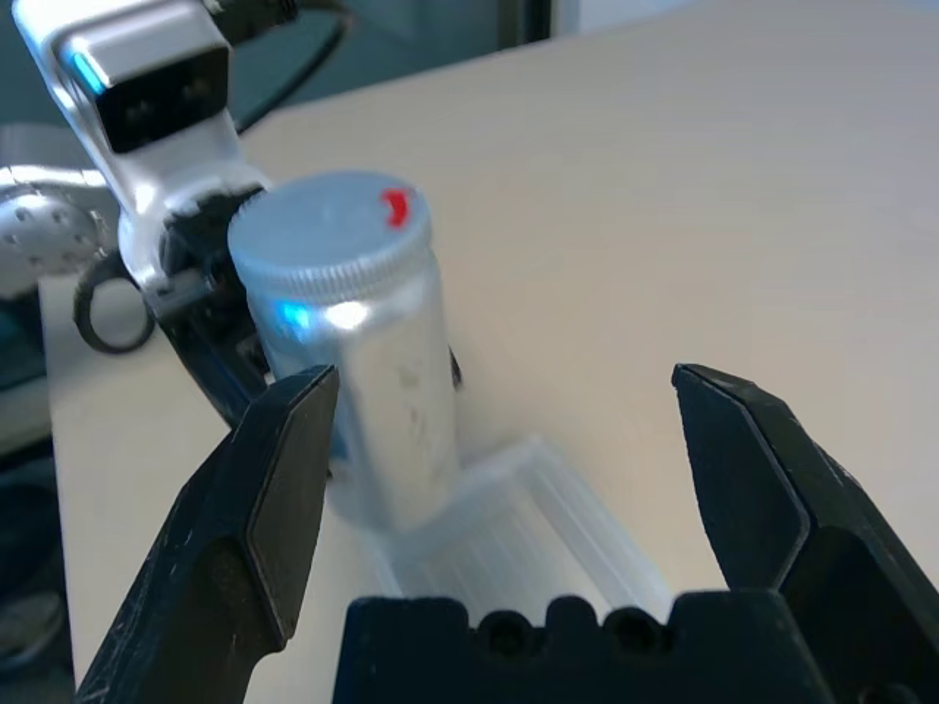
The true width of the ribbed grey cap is 2.0 inches.
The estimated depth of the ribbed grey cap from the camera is 5.8 inches.
